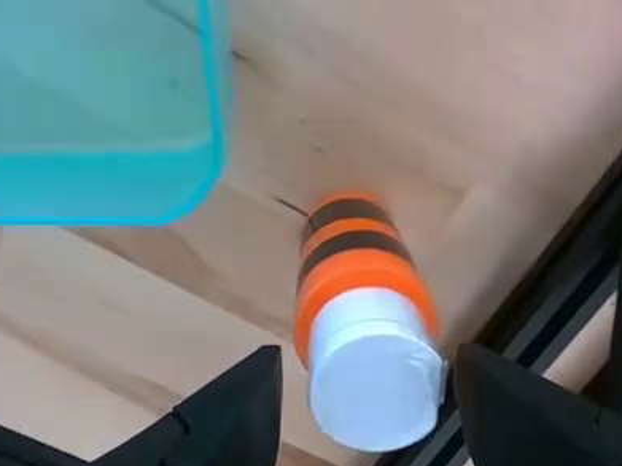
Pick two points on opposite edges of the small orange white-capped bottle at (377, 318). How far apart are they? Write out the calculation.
True size ~ 3.1 cm
Opposite edges: (295, 338), (433, 305)
Size in the image = sqrt((433 - 295)**2 + (338 - 305)**2) = 142 px
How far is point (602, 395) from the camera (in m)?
0.203
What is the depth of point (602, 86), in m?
0.167
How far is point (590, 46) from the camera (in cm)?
16.2
